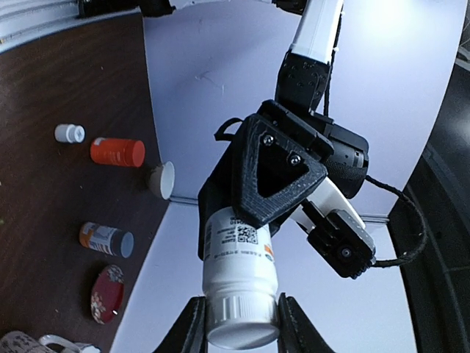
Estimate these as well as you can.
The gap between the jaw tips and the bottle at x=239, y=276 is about 1.7 cm.
